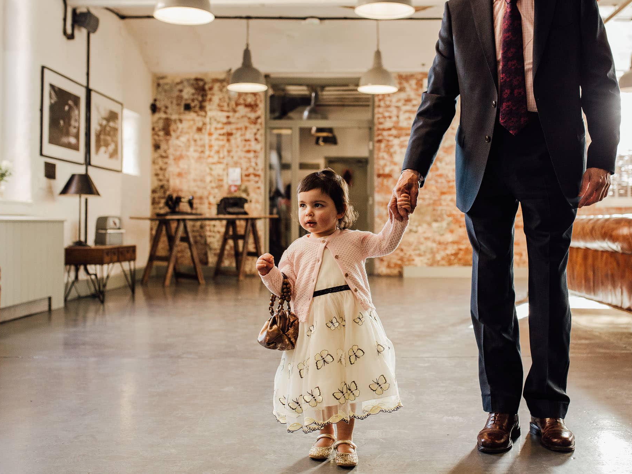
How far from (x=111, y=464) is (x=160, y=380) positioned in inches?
40.5

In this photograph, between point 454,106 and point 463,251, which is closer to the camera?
point 454,106

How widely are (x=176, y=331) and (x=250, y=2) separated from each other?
4012mm

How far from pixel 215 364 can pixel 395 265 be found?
6066 millimetres

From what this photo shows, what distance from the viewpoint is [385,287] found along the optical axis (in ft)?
23.3

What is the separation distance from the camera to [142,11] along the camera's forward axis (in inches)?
303

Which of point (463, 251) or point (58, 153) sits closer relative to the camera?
point (58, 153)

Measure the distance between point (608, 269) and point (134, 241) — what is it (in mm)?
6176

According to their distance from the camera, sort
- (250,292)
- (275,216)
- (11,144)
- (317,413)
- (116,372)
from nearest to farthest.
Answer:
1. (317,413)
2. (116,372)
3. (11,144)
4. (250,292)
5. (275,216)

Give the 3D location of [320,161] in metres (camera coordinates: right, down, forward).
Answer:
(0.07, -1.23, 9.17)

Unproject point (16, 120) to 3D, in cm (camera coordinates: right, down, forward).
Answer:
(-283, -111, 540)

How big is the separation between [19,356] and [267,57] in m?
6.49

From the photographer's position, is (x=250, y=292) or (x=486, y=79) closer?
(x=486, y=79)

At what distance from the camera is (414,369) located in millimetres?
2889

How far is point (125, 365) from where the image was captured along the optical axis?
3013mm

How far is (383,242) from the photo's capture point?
5.79ft

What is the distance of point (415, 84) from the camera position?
8.78 m

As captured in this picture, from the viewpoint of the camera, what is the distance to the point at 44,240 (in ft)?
16.4

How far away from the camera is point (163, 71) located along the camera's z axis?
8795 mm

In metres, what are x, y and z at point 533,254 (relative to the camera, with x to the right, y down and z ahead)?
(0.70, 0.05, 1.79)

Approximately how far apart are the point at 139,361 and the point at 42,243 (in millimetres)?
2422

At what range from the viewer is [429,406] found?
2252 millimetres

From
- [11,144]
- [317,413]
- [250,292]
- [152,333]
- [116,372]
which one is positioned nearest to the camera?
[317,413]
